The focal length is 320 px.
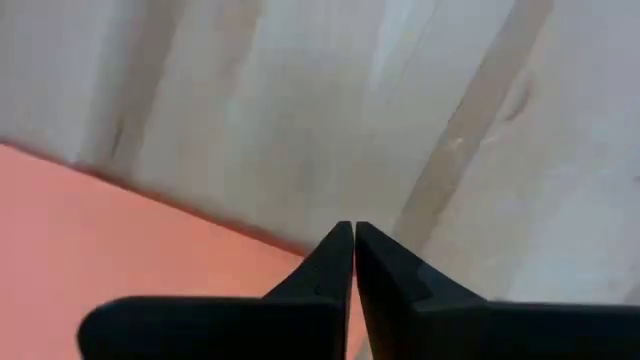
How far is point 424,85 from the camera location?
0.367ft

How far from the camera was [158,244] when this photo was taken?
114 millimetres

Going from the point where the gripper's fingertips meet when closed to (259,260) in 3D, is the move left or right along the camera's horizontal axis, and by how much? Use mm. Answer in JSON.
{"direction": "left", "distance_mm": 33}

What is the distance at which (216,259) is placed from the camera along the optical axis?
0.117 metres

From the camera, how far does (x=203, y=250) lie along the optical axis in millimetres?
115

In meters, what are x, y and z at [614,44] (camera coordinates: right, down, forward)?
(0.103, -0.049, 0.114)

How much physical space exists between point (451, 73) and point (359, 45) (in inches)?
1.32

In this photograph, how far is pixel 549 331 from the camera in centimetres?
3.5

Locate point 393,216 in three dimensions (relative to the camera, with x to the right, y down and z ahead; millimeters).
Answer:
(27, 13, 123)

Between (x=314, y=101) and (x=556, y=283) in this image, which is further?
(x=556, y=283)

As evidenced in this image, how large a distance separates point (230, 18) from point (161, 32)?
0.87 inches

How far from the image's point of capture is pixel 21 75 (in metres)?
0.101

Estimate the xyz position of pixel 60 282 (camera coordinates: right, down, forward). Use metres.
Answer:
(-0.094, 0.036, 0.115)

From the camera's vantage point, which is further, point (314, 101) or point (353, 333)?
point (353, 333)

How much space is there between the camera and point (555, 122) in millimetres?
119

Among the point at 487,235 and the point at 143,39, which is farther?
the point at 487,235

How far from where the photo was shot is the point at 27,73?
101 millimetres

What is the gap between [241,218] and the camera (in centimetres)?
11.4

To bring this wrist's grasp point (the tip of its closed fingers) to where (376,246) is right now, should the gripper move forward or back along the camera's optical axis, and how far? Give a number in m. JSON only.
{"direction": "back", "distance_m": 0.026}

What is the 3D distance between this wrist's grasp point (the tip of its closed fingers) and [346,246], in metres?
0.026

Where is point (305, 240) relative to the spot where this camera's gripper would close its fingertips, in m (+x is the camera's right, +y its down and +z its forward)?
(-0.017, 0.002, 0.010)

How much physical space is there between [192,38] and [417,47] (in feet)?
0.242

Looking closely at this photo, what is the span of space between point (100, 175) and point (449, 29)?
0.126m

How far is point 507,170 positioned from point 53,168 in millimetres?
160

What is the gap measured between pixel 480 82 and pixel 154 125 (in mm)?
113
